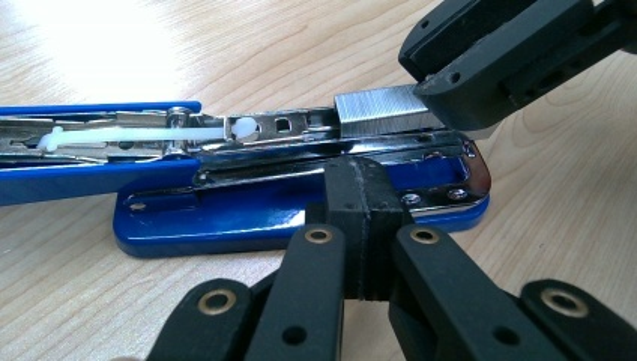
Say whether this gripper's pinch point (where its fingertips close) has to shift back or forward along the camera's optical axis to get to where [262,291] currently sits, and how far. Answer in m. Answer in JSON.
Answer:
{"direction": "back", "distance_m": 0.048}

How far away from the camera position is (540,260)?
0.120m

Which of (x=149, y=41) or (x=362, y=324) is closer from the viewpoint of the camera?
(x=362, y=324)

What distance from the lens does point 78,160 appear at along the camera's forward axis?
88mm

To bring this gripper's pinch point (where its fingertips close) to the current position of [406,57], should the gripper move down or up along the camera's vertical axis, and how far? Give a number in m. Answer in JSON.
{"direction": "up", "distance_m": 0.039}

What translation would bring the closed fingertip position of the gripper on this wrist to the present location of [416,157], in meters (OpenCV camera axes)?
(0.024, -0.010, 0.001)

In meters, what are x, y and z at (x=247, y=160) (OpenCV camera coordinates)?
(-0.022, -0.006, 0.100)

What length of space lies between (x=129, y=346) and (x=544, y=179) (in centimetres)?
16.8

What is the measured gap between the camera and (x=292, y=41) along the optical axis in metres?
0.181

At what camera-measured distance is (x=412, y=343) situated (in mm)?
64

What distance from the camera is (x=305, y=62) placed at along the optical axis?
17.2 cm

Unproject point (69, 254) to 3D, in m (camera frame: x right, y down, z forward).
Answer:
(-0.080, 0.024, 0.104)

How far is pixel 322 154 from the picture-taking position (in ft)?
0.343

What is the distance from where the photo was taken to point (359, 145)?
10.6cm

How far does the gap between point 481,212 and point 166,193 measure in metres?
0.108

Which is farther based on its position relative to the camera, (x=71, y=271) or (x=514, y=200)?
(x=514, y=200)

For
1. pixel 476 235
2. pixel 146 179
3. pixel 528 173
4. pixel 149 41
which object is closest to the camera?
pixel 146 179

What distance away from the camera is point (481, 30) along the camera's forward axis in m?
0.095

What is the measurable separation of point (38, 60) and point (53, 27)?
0.027 metres

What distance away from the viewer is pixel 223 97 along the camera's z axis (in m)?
0.151

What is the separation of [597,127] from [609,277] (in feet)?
0.284

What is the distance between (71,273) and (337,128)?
9.5cm

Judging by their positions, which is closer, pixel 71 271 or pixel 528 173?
pixel 71 271

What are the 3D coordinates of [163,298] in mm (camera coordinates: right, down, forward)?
(-48, 36, 100)

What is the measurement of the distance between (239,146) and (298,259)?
0.048 metres

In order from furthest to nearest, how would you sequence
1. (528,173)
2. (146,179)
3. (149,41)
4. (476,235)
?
(149,41), (528,173), (476,235), (146,179)

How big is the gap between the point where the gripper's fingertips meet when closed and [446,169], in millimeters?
40
